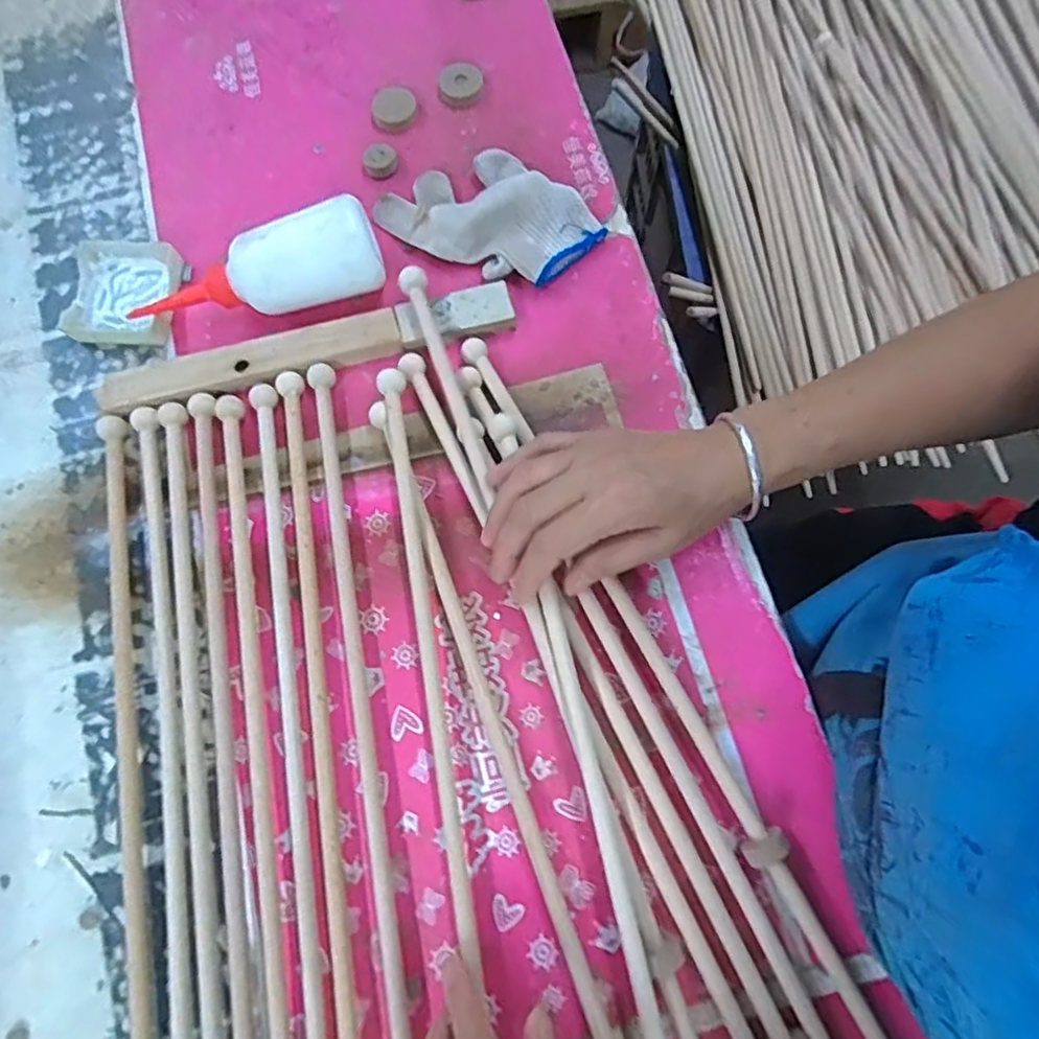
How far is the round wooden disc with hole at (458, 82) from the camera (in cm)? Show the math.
Edges: (437, 84), (484, 84)
True span ≈ 3.8 cm
Span in the image = 484 - 437 = 47 px
Focal length ≈ 630 px
Distance from the camera = focal length × true span / span in the image = 630 × 3.8 / 47 = 50.9 cm
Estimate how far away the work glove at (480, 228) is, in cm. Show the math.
Edges: (373, 208), (610, 233)
True span ≈ 17.5 cm
Span in the image = √((610 - 373)² + (233 - 208)²) = 238 px
Distance from the camera = focal length × true span / span in the image = 630 × 17.5 / 238 = 46.3 cm
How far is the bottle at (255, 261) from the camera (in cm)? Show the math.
Edges: (131, 318), (376, 238)
True span ≈ 18.0 cm
Span in the image = √((376 - 131)² + (318 - 238)²) = 258 px
Distance from the camera = focal length × true span / span in the image = 630 × 18.0 / 258 = 44.0 cm
